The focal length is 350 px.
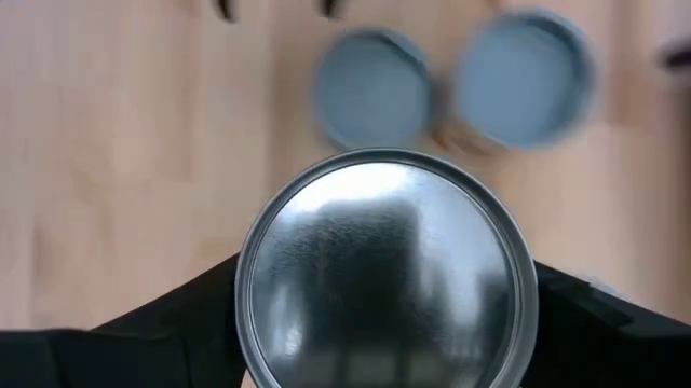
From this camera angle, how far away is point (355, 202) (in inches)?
3.27

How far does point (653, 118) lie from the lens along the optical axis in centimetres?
21.7

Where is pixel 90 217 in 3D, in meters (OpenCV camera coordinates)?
(-0.148, 0.012, 0.202)

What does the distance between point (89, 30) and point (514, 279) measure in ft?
0.83

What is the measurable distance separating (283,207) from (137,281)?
0.17 m

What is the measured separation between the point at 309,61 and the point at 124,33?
0.11 meters

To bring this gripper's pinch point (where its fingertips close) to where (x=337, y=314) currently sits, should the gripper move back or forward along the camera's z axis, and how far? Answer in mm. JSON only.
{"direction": "back", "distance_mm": 33}

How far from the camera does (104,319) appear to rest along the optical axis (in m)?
0.20

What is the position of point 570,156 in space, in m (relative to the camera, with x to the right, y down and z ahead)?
(0.141, -0.025, 0.215)

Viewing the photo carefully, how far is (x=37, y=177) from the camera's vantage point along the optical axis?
7.91 inches

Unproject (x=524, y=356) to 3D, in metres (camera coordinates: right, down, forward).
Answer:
(0.038, 0.034, 0.073)

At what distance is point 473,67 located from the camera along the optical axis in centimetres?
16.0

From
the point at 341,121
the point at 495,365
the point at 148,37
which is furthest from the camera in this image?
the point at 148,37

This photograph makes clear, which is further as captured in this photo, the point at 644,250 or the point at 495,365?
the point at 644,250

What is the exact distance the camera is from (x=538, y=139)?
0.522 feet

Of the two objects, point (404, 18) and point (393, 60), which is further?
point (404, 18)

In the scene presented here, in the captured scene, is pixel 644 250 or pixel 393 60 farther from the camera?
pixel 644 250

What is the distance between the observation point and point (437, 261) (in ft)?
0.26

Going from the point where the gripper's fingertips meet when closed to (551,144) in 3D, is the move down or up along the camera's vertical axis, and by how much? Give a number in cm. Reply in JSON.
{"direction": "up", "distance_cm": 4.2}

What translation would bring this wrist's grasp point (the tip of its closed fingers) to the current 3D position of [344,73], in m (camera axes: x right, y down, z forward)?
(-0.009, -0.083, 0.075)

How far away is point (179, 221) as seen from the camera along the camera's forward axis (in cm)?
20.5

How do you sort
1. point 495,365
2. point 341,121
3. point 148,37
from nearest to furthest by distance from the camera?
point 495,365 → point 341,121 → point 148,37

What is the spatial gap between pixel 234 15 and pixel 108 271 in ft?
0.55

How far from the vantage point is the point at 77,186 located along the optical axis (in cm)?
20.2

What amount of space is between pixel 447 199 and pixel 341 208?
2.5 cm

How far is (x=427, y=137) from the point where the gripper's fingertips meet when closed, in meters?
0.12
